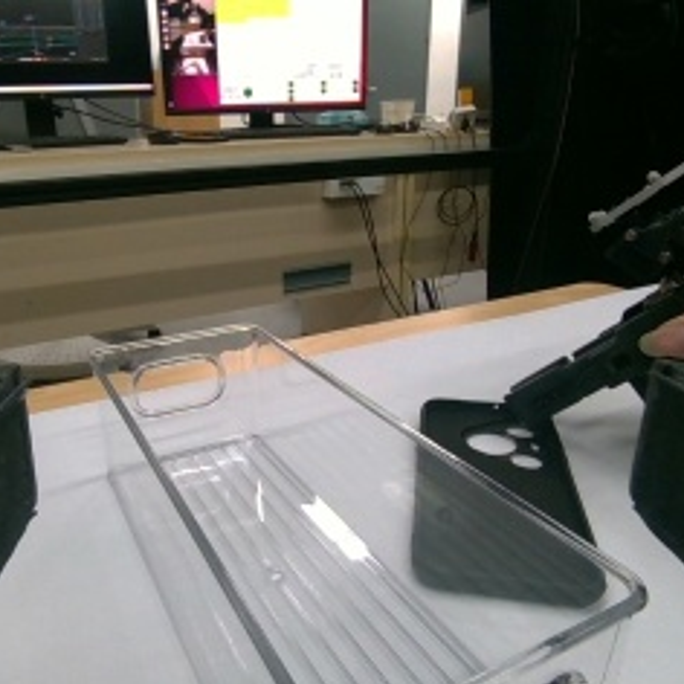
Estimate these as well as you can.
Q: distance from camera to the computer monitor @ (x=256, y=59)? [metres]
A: 1.811 m
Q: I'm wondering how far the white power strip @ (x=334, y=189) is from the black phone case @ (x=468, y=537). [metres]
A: 1.520 m
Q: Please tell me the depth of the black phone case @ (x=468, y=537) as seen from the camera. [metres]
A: 0.221 m
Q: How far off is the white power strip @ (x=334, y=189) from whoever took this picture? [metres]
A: 1.658 m
